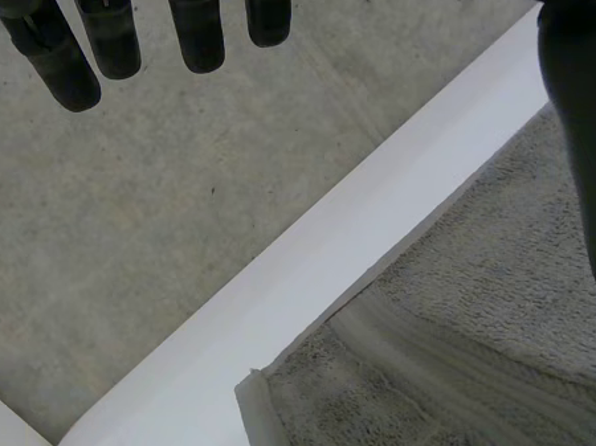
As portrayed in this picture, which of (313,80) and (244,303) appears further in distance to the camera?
(313,80)

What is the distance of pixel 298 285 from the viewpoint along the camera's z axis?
456 millimetres

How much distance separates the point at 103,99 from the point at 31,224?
169mm

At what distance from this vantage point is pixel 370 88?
2.233 ft

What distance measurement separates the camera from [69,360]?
0.621 m

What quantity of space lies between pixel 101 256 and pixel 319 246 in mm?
284

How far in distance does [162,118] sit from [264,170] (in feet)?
0.453

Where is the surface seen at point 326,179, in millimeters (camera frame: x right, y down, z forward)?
(36, -56, 676)

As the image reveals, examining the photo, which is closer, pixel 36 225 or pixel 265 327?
pixel 265 327

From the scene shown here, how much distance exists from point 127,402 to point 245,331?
0.175 metres

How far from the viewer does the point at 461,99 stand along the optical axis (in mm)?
586

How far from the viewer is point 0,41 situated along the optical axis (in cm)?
57.3

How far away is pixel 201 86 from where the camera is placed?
0.630 meters

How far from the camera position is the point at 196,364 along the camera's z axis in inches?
18.62

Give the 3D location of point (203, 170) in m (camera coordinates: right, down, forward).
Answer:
(-0.117, -0.065, 0.639)

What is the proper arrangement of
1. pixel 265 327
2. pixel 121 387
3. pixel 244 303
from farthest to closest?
pixel 121 387, pixel 244 303, pixel 265 327

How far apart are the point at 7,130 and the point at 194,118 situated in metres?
0.211

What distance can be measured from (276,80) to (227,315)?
301mm

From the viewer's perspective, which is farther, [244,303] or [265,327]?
[244,303]

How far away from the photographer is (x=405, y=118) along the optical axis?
695mm

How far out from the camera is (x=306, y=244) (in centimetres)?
54.3

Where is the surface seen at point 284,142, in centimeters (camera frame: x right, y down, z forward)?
(-1.8, -10.2, 66.0)

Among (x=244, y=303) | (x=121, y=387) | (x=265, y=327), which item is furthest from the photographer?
(x=121, y=387)
